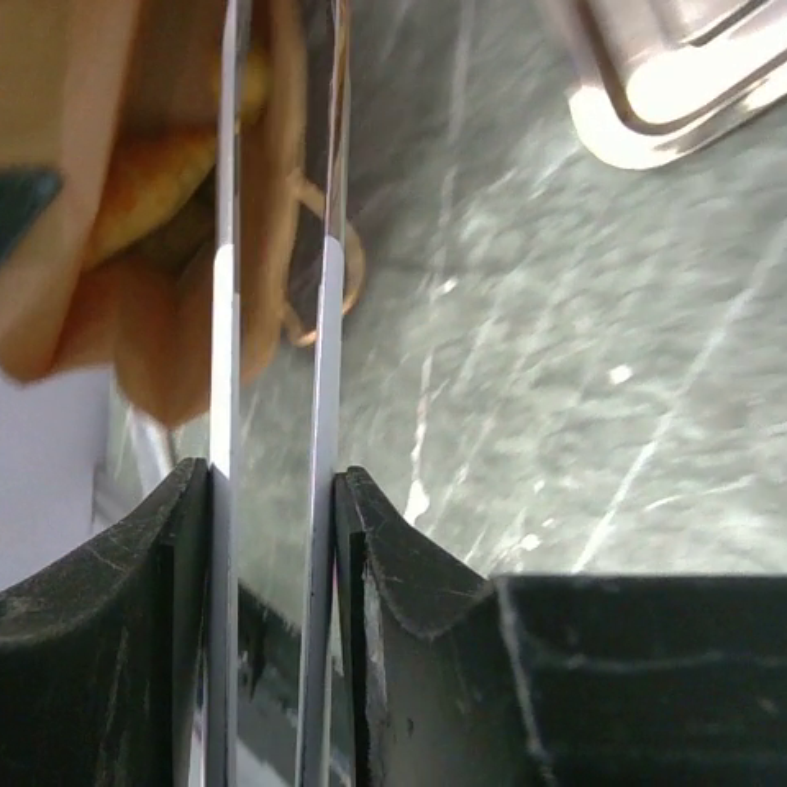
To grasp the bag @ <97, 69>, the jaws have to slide left.
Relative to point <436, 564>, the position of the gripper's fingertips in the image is higher.
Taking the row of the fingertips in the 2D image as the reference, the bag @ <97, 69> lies above it.
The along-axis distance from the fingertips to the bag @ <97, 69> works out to 30.0 centimeters.
